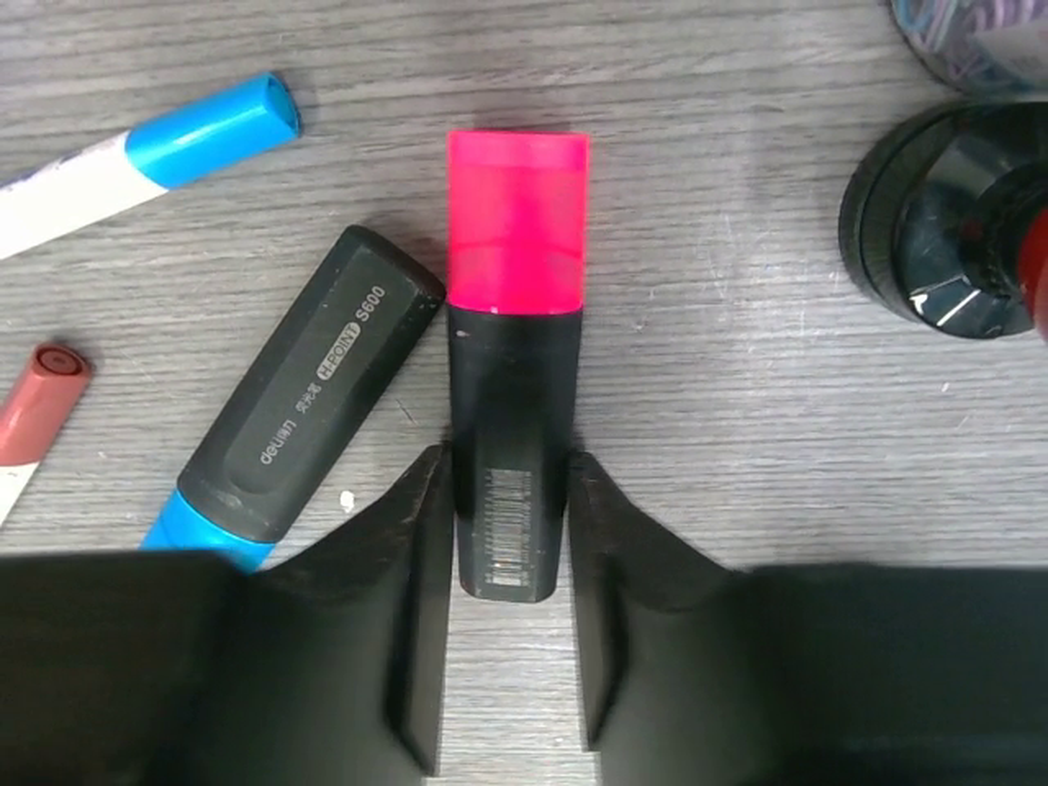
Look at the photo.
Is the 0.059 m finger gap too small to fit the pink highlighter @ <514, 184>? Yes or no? no
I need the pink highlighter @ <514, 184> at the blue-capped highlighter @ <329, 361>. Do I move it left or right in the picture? left
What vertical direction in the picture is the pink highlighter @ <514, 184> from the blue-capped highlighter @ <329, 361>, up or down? up
